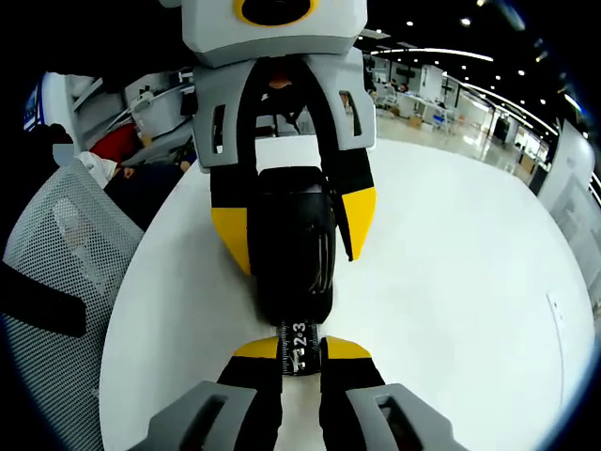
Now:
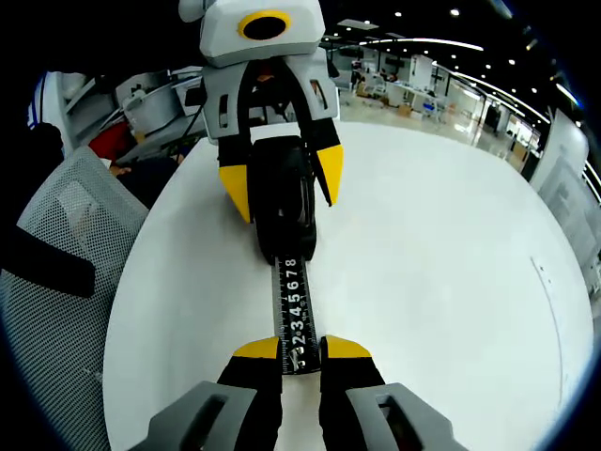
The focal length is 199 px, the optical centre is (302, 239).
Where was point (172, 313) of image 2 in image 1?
[168, 360]
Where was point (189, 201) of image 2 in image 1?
[187, 225]
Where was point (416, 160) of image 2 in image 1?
[437, 184]
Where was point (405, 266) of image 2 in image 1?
[427, 319]
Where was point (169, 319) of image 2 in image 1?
[165, 367]
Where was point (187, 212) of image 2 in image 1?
[185, 240]
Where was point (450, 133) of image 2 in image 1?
[459, 146]
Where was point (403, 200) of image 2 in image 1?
[426, 236]
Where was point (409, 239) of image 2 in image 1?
[433, 285]
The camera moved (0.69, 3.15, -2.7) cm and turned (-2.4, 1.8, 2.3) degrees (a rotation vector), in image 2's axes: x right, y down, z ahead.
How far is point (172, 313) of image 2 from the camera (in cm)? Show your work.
Same point in image 1: (168, 360)
Lens distortion: too large to triangulate
Depth by eye ≈ 13.6 cm
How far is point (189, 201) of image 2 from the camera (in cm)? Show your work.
Same point in image 1: (187, 225)
Lens distortion: too large to triangulate
Depth by eye ≈ 23.3 cm
